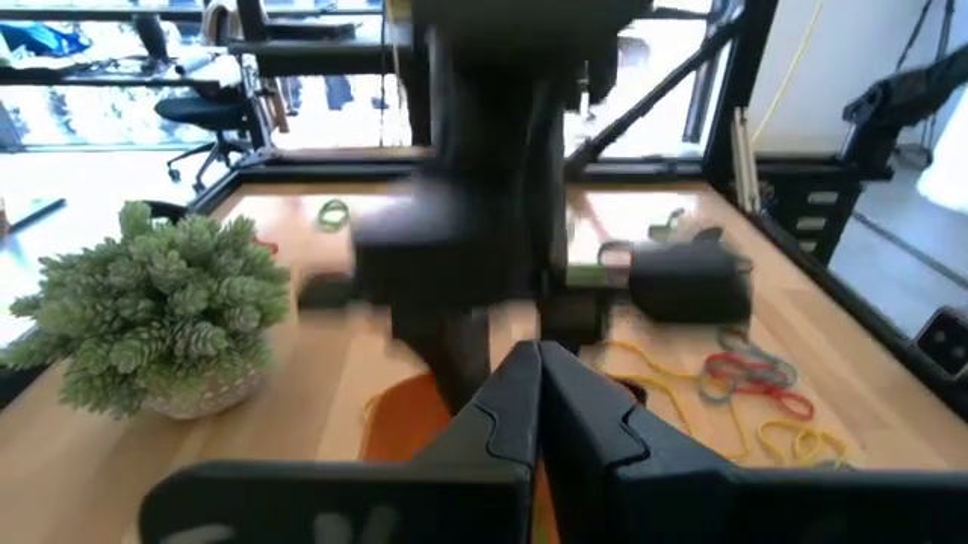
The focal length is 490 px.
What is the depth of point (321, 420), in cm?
35.4
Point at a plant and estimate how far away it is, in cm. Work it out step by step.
Pixel: (153, 307)
Edges: (131, 412), (160, 222)
Size in pixels = √((160 − 131)² + (412 − 222)²) = 192 px
Actual size ≈ 11.9 cm
Distance = focal length × actual size ÷ size in pixels = 490 × 11.9 ÷ 192 = 30.4 cm
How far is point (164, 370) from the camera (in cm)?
29.0
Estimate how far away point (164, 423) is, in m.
0.35
